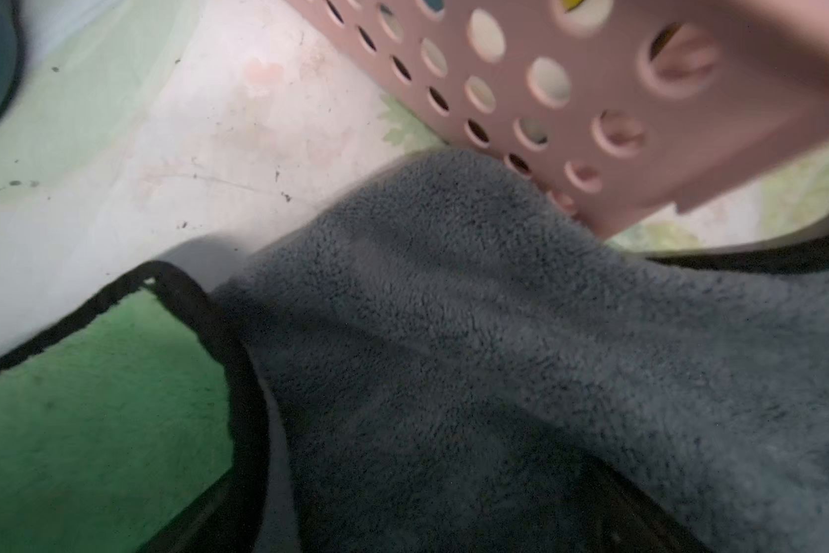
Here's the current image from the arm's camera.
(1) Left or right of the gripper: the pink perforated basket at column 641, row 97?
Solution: right
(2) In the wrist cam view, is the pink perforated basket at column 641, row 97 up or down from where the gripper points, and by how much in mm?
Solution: 88 up
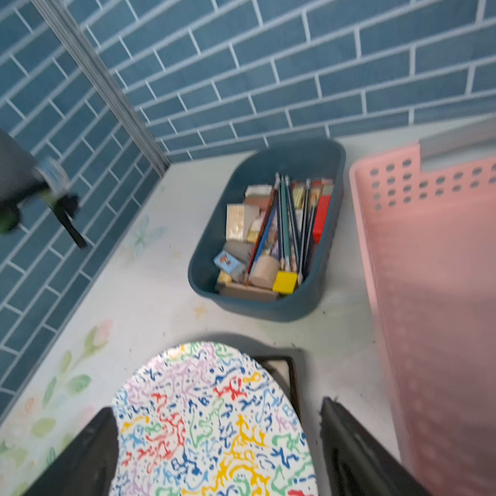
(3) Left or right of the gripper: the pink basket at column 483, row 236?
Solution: right
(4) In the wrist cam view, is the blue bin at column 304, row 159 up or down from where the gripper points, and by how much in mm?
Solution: 24 up
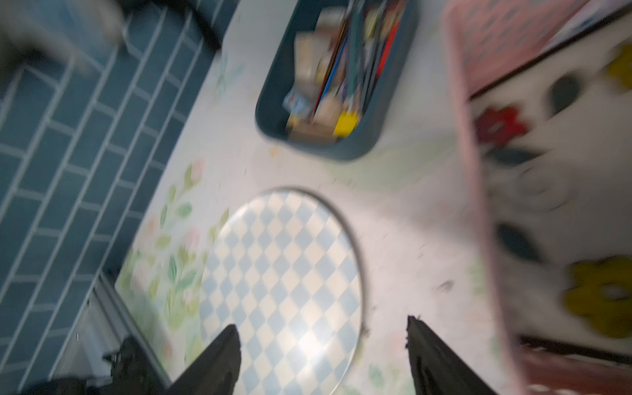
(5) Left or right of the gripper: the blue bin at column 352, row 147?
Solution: right
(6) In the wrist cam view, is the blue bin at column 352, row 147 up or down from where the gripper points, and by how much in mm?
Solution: 30 up
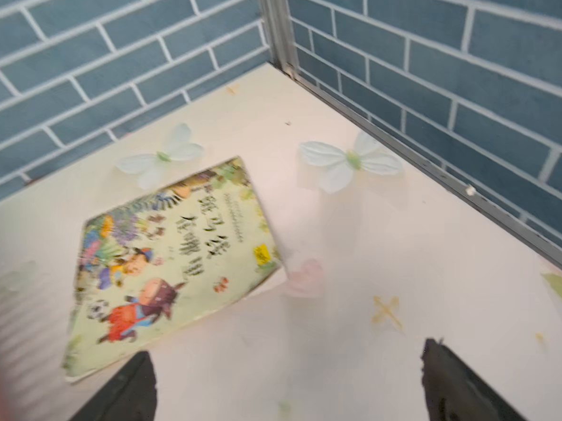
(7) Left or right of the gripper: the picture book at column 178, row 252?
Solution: left
